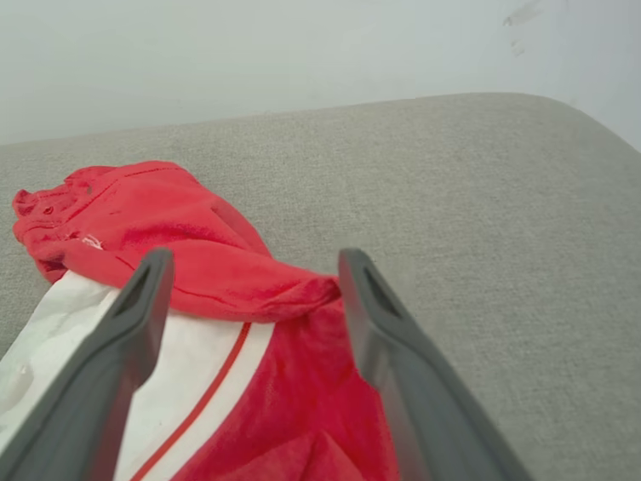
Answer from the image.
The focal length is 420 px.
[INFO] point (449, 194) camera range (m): 0.316
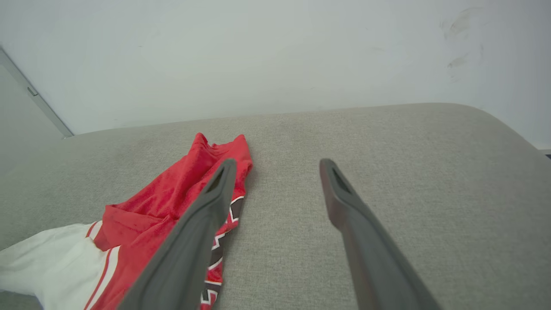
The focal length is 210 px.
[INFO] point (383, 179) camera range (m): 0.271
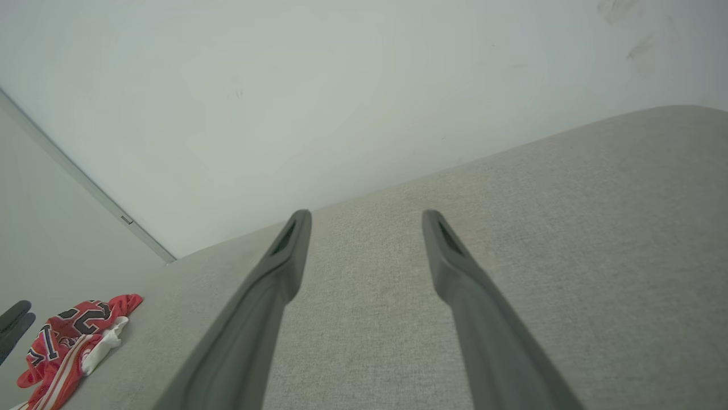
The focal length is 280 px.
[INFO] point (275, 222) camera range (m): 0.838
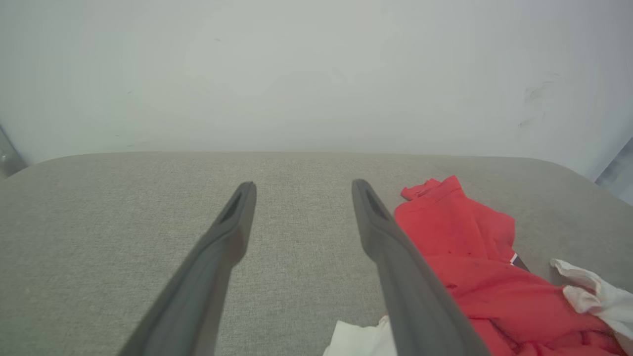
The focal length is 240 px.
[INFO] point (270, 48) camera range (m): 0.522
